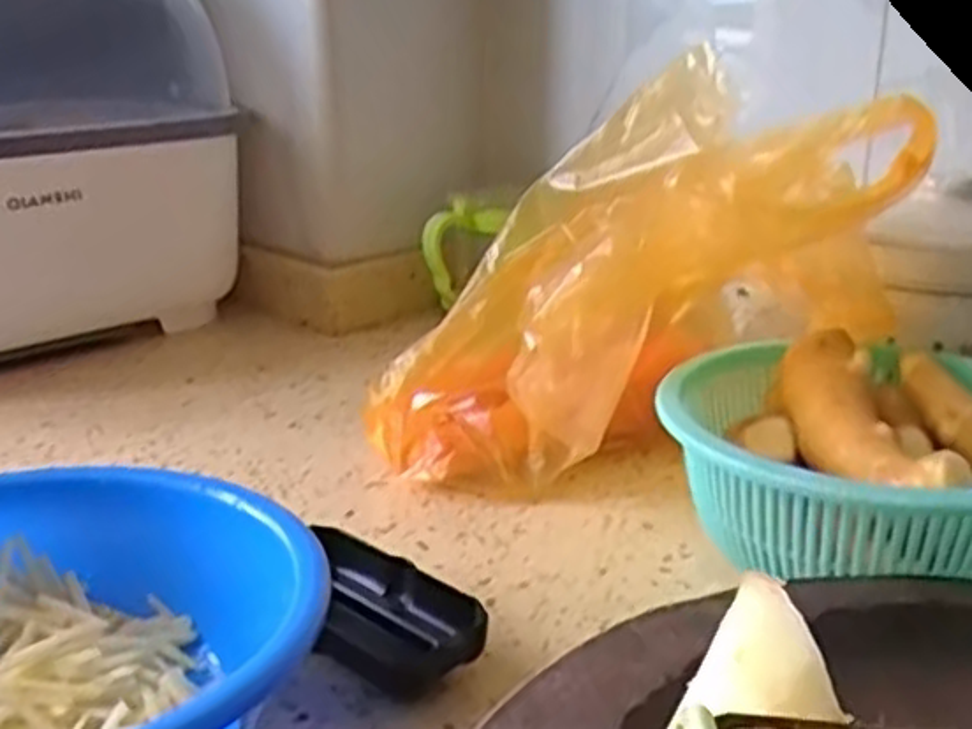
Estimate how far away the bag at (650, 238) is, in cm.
52.4
